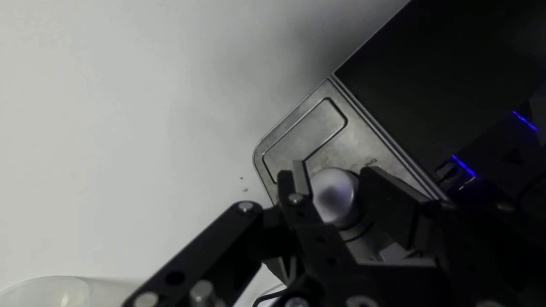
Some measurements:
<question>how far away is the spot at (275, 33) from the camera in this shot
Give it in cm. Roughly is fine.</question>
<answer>20</answer>
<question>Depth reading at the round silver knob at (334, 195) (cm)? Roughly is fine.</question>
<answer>17</answer>
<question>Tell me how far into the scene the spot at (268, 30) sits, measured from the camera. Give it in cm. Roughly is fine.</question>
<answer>19</answer>
